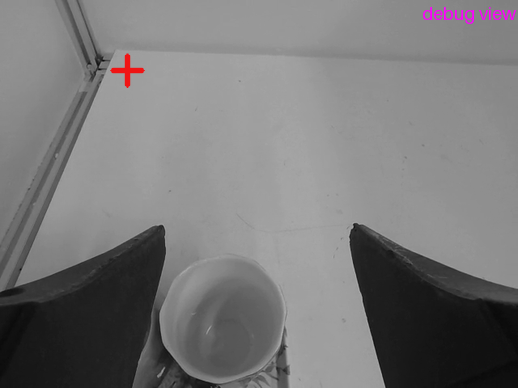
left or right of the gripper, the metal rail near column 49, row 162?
Left
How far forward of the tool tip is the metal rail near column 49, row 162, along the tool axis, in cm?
24.7 cm
